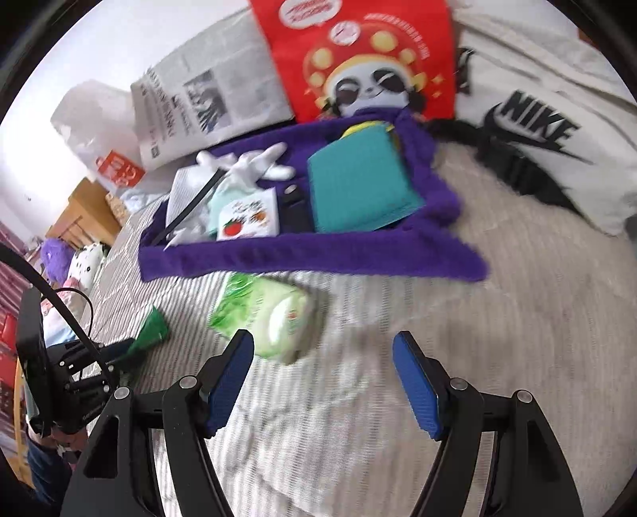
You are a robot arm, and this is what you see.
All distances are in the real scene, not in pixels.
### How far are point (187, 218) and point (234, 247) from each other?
11.9 cm.

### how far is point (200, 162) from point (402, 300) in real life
30.1 cm.

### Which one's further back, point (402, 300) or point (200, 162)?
Point (200, 162).

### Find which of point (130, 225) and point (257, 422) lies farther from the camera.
Point (130, 225).

